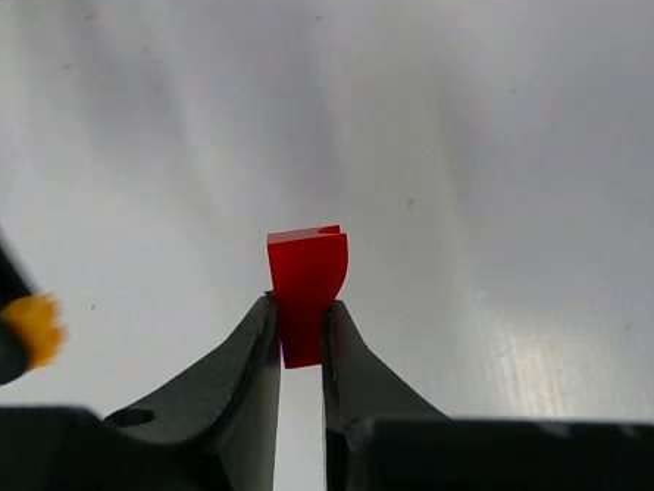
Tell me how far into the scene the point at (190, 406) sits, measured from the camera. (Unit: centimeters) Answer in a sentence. From the viewpoint of this photo, the point at (190, 406) is 8.1 centimeters away.
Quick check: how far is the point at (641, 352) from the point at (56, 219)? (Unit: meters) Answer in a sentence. A straight line from the point at (641, 352) to the point at (56, 219) would be 0.349 meters long.
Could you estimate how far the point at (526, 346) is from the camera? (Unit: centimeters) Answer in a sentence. The camera sees the point at (526, 346) at a depth of 25.6 centimeters.
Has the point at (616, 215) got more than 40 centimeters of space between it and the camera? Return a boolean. false
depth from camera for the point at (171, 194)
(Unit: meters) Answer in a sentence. In camera coordinates, the point at (171, 194) has a depth of 0.338 meters.
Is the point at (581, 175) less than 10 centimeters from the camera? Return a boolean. false
